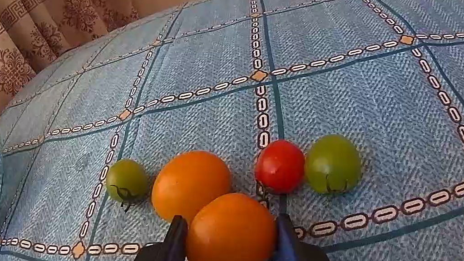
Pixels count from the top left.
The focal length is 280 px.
**Judging by the image, how wide do you think the red tomato is, in mm? Number only.**
25

**closest to cam between the green fruit at (x=333, y=168) and the blue bedspread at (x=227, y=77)?**
green fruit

**Given the red tomato and the orange at (x=232, y=233), return the one closer to the camera.**
orange

